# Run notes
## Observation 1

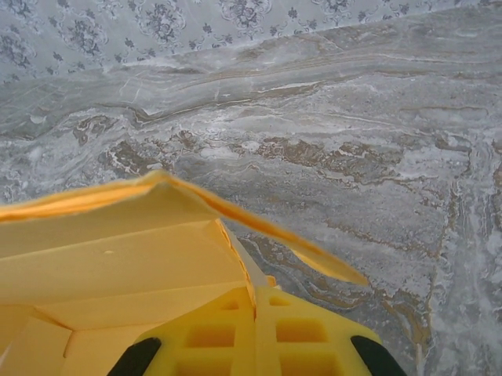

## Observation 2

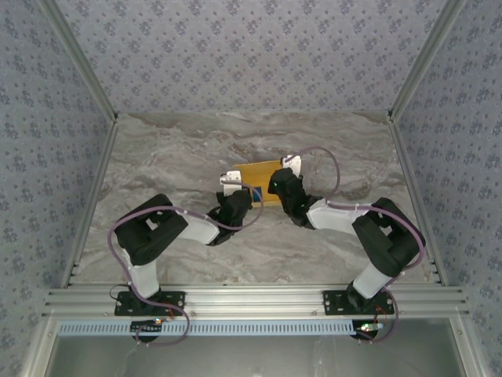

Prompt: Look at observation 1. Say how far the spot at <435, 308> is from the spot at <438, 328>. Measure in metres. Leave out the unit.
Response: 0.011

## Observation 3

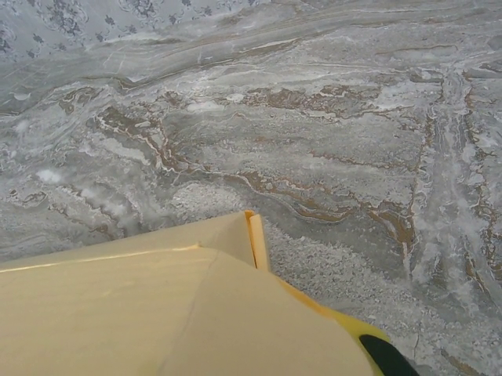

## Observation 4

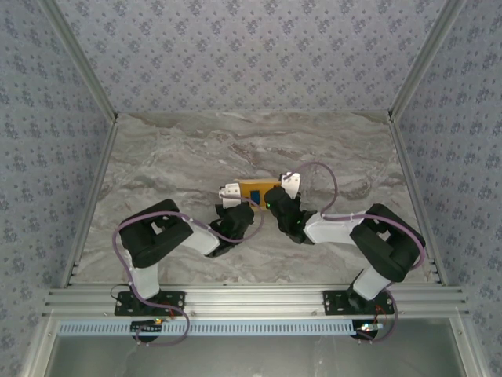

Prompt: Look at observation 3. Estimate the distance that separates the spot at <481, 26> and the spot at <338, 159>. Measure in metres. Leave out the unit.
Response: 0.208

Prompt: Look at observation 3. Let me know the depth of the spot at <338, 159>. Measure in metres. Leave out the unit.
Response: 0.225

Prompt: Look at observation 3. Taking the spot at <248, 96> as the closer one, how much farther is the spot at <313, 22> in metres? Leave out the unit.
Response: 0.057

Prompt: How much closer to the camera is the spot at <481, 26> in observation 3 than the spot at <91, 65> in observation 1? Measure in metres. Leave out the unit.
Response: 0.165

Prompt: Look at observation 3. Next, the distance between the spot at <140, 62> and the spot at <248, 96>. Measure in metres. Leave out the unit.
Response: 0.172

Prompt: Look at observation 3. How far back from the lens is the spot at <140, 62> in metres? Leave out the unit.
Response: 0.375

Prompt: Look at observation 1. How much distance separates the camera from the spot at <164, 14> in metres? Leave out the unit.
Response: 0.399

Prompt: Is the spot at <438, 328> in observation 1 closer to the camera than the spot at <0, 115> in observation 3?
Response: yes

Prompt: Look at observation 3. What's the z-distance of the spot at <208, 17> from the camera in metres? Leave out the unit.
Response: 0.411

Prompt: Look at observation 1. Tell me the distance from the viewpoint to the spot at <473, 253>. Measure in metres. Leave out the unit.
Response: 0.191

